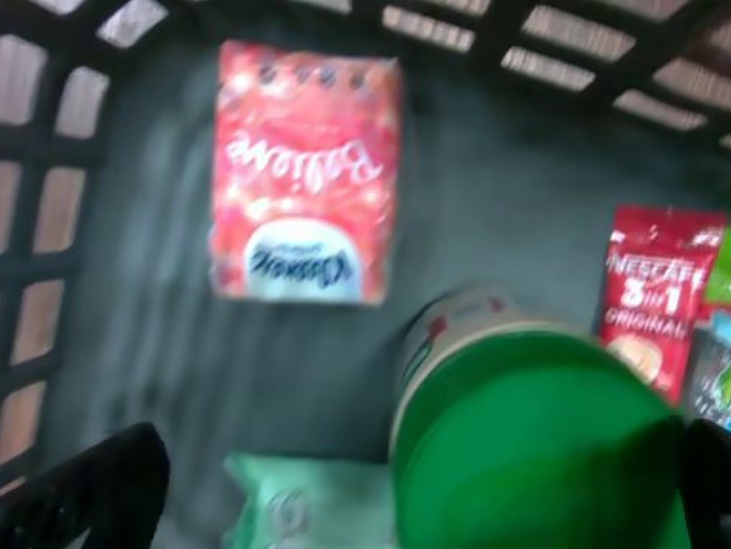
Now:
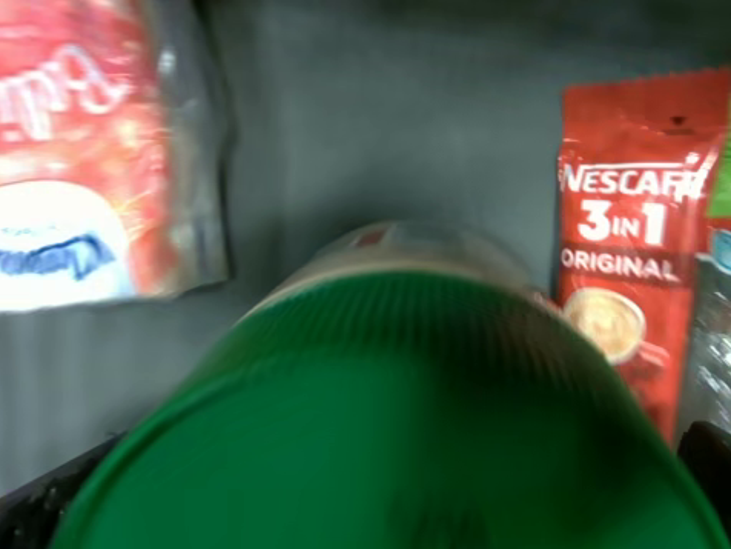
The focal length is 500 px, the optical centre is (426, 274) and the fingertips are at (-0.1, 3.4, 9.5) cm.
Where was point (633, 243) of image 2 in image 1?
[658, 310]
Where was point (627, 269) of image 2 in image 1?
[653, 326]
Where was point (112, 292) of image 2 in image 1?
[343, 297]
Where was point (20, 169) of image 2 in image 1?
[295, 209]
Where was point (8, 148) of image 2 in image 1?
[291, 195]
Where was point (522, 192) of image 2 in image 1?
[573, 267]
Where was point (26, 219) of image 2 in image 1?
[294, 241]
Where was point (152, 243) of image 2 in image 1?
[375, 270]
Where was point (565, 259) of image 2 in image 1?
[612, 314]
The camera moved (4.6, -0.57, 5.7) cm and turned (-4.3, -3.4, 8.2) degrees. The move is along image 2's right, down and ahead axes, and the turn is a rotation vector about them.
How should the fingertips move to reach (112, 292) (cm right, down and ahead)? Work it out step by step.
In image 1: (343, 297)
Lens distortion: small
With the camera's turn undone = (343, 297) rotated by (4.3, 3.4, -8.2) degrees = (375, 269)
Parallax in x = 375 − 112 = 263 px
Pixels from centre = 375 − 426 = -51 px
Depth = (focal length × move right − pixels from centre × move ahead) ÷ parallax = (500 × 4.6 − (-51) × 5.7) ÷ 263 = (2300 − (-290.7)) ÷ 263 = 2590.7 ÷ 263 = 9.9 cm
Right of the camera = (x − centre x) × depth ÷ focal length = (112 − 426) × 9.9 ÷ 500 = -6.2 cm
Down from the camera = (y − centre y) × depth ÷ focal length = (292 − 274) × 9.9 ÷ 500 = 0.4 cm
Offset = (right, down, depth) − fingertips = (-6.2, 0.4, 9.9) − (-0.1, 3.4, 9.5) = (-6.1, -3.0, 0.4) cm
Between the fingers? no
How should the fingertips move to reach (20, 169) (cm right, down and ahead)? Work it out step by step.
In image 1: (295, 209)
Lens distortion: small
With the camera's turn undone = (295, 209) rotated by (4.3, 3.4, -8.2) degrees = (314, 189)
Parallax in x = 314 − 20 = 294 px
Pixels from centre = 314 − 426 = -112 px
Depth = (focal length × move right − pixels from centre × move ahead) ÷ parallax = (500 × 4.6 − (-112) × 5.7) ÷ 294 = (2300 − (-638.4)) ÷ 294 = 2938.4 ÷ 294 = 10.0 cm
Right of the camera = (x − centre x) × depth ÷ focal length = (20 − 426) × 10.0 ÷ 500 = -8.1 cm
Down from the camera = (y − centre y) × depth ÷ focal length = (169 − 274) × 10.0 ÷ 500 = -2.1 cm
Offset = (right, down, depth) − fingertips = (-8.1, -2.1, 10.0) − (-0.1, 3.4, 9.5) = (-8.0, -5.5, 0.5) cm
Between the fingers? no
